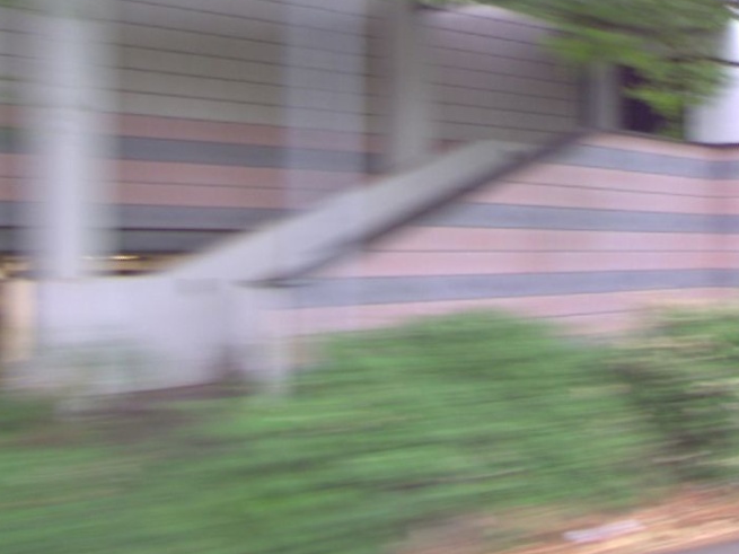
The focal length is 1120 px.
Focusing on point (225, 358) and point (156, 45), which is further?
point (156, 45)

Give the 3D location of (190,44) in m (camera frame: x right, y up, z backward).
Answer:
(-2.09, 2.66, -13.56)

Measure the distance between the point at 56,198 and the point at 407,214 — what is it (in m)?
3.47

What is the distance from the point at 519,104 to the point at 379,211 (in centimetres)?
385

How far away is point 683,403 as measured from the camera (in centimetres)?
644

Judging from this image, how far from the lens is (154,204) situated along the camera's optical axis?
13.4m

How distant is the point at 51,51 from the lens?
11372 millimetres

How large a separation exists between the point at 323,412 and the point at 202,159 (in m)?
9.05

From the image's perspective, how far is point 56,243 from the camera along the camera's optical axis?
37.4 feet

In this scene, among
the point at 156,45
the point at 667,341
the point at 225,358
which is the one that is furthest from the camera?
the point at 156,45

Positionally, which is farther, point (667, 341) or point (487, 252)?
point (487, 252)

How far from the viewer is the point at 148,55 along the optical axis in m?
13.3

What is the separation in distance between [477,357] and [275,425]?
1.75 m

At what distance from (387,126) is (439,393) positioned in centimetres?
1021

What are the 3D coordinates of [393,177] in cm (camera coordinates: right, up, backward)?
(32, 119, -1399)

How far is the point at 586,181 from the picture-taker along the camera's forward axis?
44.4 feet

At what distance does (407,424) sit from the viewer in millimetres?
4985

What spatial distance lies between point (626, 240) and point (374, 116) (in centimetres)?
373

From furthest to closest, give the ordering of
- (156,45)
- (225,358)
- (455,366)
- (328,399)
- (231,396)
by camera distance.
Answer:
1. (156,45)
2. (225,358)
3. (455,366)
4. (328,399)
5. (231,396)

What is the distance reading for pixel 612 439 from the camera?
5889 mm

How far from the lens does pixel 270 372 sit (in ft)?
16.9

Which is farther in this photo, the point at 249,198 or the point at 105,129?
the point at 249,198

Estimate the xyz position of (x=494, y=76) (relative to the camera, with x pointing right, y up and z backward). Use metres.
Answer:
(1.85, 2.82, -16.28)
